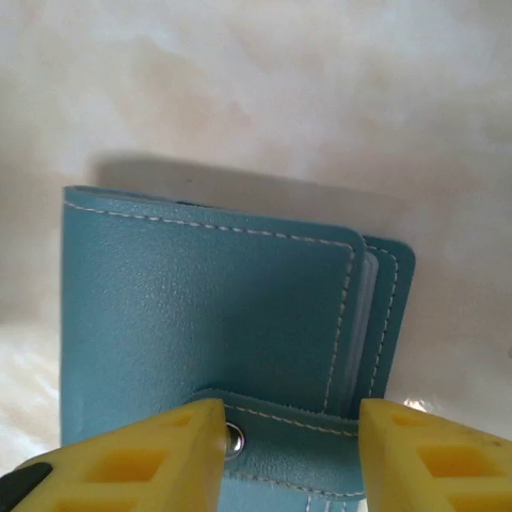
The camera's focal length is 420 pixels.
<question>The gripper must shift which way to line up with the silver snap at (234, 440), left or right?</question>
<answer>Left.</answer>
<question>Please state the horizontal and vertical adjustment that aligns the gripper's axis with the wallet at (267, 315). [inches]</question>
<answer>Left: 0.2 inches; up: 0.9 inches.</answer>
<question>Along the approach axis only, how far from the fingertips to the wallet at (267, 315) (inches)?</question>
<answer>0.3 inches.</answer>
